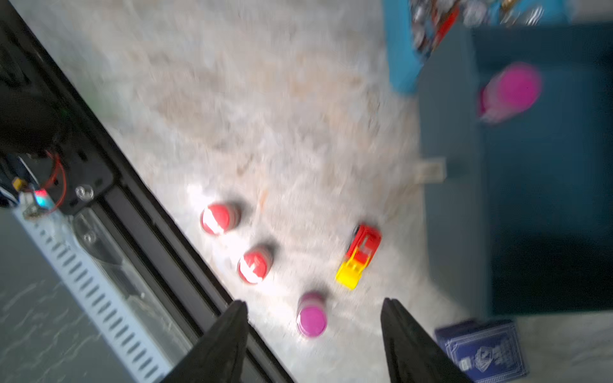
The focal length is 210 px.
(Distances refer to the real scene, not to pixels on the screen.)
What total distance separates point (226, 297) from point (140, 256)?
11.3 centimetres

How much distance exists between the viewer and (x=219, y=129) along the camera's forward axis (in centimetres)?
26.9

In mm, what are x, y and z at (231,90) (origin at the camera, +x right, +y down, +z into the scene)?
(-98, -116, 270)

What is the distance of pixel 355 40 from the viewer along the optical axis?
276mm

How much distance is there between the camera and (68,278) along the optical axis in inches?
9.93

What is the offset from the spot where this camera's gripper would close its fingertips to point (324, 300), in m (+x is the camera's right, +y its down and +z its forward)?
(0.017, 0.077, 0.169)

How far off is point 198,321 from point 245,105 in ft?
0.83

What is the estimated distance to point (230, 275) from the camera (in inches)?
10.31

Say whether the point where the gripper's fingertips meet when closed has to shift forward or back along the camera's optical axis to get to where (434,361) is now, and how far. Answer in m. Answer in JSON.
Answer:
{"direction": "back", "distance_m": 0.033}

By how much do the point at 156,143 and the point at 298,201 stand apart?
0.622 ft

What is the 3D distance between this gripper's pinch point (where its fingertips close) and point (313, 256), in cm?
17.3

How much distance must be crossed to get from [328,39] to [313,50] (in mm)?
23

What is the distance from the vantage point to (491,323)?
25.3 centimetres

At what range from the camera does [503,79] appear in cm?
17.3

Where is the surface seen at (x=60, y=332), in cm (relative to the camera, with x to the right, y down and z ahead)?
(-29.0, 15.5, 25.0)

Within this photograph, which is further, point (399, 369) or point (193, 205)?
point (193, 205)

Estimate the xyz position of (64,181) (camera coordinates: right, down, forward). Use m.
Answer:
(-0.283, -0.008, 0.246)

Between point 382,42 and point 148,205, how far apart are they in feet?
1.15

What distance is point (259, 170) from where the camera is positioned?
268 millimetres

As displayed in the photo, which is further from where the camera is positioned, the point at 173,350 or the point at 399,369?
the point at 173,350

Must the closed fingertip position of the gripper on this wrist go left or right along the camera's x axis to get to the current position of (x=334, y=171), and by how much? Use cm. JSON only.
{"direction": "right", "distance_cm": 3.1}

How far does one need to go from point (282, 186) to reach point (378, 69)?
18.6cm

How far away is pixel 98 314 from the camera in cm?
25.1

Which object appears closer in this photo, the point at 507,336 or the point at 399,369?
the point at 399,369

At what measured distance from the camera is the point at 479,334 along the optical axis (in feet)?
0.82
